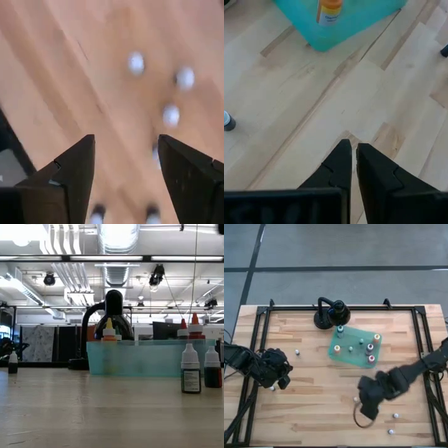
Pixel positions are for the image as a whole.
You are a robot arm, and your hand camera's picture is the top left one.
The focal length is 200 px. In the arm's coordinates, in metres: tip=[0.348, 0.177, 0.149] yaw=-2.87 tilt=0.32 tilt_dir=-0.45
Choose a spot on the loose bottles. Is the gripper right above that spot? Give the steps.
Loose bottles: pixel (171, 115)
Where the gripper would land: (149, 108)
Error right in the image ≈ 0.025 m
Error up in the image ≈ -0.002 m
Image right, in the arm's axes = (cos(yaw), sin(yaw)) = (cos(-2.87), sin(-2.87)) = (-0.963, -0.268)
Image up, in the arm's axes = (-sin(yaw), cos(yaw)) = (0.268, -0.963)
Move = error right · image right + error up · image up = 0.025 · (-0.963, -0.268) + (-0.002) · (0.268, -0.963) = (-0.025, -0.005) m
Goal = tip + move = (0.348, 0.177) + (-0.025, -0.005) = (0.323, 0.172) m
Distance to move = √((-0.025)² + (-0.005)²) = 0.025 m
Lined up (within 0.02 m)? 0.025 ≥ 0.02, so no
